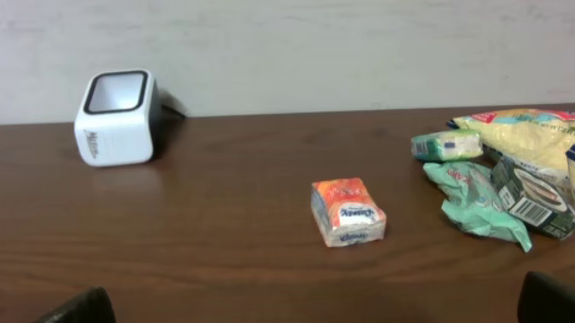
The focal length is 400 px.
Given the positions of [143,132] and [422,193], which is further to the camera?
[143,132]

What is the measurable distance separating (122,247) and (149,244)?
0.080 feet

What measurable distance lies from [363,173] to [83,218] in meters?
0.308

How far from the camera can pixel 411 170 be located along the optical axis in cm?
45.8

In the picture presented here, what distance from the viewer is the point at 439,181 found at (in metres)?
0.408

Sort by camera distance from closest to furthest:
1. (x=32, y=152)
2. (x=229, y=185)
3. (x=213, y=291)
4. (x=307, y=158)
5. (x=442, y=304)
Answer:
1. (x=442, y=304)
2. (x=213, y=291)
3. (x=229, y=185)
4. (x=307, y=158)
5. (x=32, y=152)

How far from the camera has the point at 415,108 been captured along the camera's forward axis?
61.8cm

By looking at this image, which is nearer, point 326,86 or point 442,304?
point 442,304

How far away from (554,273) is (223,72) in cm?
47.5

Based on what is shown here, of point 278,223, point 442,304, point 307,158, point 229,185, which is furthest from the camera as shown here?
point 307,158

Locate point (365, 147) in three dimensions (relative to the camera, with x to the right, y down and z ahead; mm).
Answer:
(102, -18, 517)

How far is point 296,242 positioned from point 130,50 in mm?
389

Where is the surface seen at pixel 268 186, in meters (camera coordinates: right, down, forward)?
(-0.021, 0.028, 0.449)

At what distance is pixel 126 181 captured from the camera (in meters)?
0.480

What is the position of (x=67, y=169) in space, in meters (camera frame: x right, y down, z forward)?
(-0.277, 0.010, 0.514)

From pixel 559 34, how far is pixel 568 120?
0.858 ft

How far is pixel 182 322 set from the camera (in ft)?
0.970

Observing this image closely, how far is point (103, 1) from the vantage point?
0.543m

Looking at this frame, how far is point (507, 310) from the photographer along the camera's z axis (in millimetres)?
280

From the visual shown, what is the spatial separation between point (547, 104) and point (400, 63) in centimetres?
25.4

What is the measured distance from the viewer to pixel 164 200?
0.441 meters

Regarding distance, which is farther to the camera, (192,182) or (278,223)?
(192,182)

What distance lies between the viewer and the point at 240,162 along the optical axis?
502 mm
